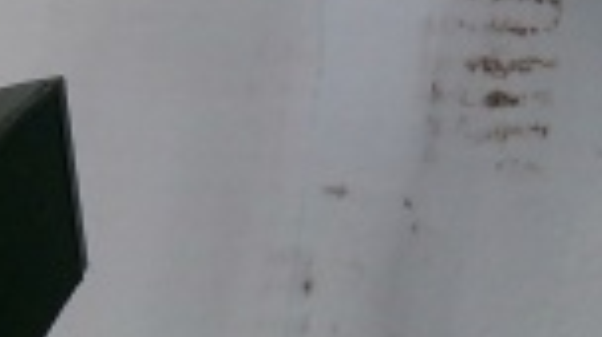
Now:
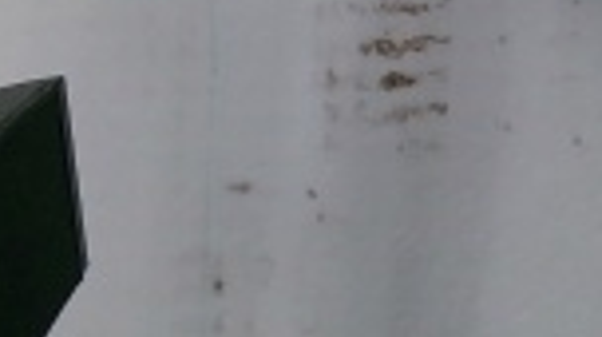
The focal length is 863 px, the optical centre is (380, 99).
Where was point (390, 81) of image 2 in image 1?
[493, 99]
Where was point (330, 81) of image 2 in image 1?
[434, 94]
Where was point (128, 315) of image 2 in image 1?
[215, 307]
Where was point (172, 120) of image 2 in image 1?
[274, 120]
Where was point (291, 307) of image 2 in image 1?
[378, 314]
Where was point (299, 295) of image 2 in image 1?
[386, 303]
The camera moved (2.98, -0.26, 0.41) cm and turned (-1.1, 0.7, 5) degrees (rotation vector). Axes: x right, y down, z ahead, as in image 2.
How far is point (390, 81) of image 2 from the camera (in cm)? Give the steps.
In image 1: (493, 99)
Lens distortion: small
Without the rotation = (493, 99) rotated by (1.1, -0.7, -5) degrees = (481, 73)
Shift in x = 481 - 390 = 91 px
Pixels from centre = 481 - 380 = 101 px
Depth = (focal length * move right - pixels from centre * move ahead) / shift = (863 * 2.98 - 101 * 0.41) / 91 = (2571.74 - 41.41) / 91 = 2530.33 / 91 = 27.8 cm
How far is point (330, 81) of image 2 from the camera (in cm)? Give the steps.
In image 1: (434, 94)
Lens distortion: small
Without the rotation = (434, 94) rotated by (1.1, -0.7, -5) degrees = (422, 73)
Shift in x = 422 - 330 = 92 px
Pixels from centre = 422 - 380 = 42 px
Depth = (focal length * move right - pixels from centre * move ahead) / shift = (863 * 2.98 - 42 * 0.41) / 92 = (2571.74 - 17.22) / 92 = 2554.52 / 92 = 27.8 cm
